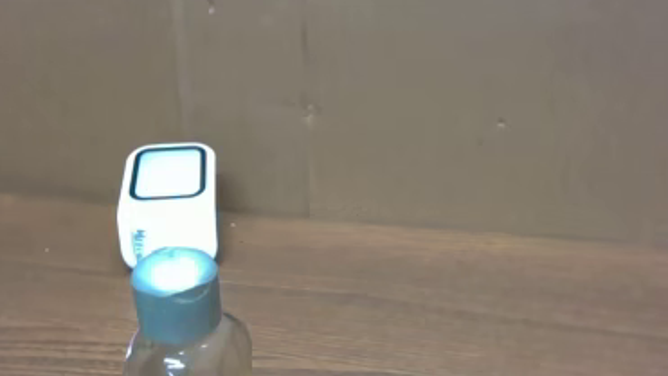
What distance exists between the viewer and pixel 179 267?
208 millimetres

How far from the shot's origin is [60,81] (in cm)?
68.0

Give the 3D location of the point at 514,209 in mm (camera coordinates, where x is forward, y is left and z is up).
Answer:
(608, -184, -23)

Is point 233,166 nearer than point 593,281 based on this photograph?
No

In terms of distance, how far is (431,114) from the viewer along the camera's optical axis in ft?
1.950

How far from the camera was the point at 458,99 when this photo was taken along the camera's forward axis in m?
0.584

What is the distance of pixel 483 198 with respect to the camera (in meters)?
0.612

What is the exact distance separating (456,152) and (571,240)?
0.490 ft

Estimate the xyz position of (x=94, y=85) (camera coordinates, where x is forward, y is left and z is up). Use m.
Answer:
(0.670, 0.277, 0.118)

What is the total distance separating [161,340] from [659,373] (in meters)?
0.358

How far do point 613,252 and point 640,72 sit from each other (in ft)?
0.559

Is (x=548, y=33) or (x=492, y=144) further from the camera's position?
(x=492, y=144)

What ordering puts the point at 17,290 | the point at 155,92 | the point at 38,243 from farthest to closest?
the point at 155,92 > the point at 38,243 > the point at 17,290

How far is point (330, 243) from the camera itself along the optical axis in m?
0.597

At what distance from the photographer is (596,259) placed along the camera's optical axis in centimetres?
56.4

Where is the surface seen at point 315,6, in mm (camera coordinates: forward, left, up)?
(584, 18, 176)

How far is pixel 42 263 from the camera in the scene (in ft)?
1.823

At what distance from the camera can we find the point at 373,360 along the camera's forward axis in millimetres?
414

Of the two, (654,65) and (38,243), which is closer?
(654,65)

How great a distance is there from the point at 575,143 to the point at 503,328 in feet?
0.706

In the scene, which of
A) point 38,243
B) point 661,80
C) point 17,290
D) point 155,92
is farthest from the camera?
point 155,92

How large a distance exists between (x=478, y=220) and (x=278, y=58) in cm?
26.8

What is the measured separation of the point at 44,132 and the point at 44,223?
0.424 ft
